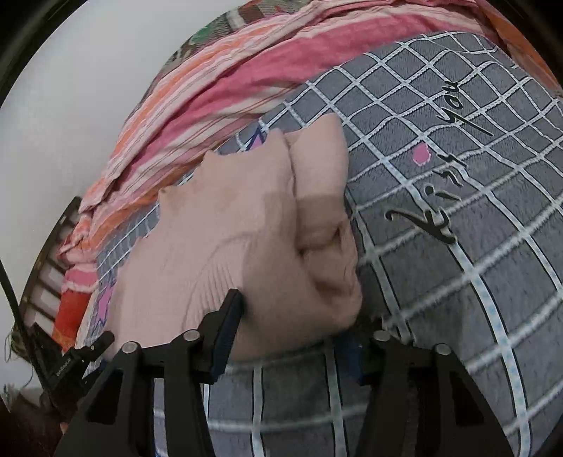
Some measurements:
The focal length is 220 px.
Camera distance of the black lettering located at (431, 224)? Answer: 9.9 cm
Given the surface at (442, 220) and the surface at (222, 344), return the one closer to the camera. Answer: The surface at (222, 344)
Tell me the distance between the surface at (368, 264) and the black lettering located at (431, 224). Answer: 4.2 cm
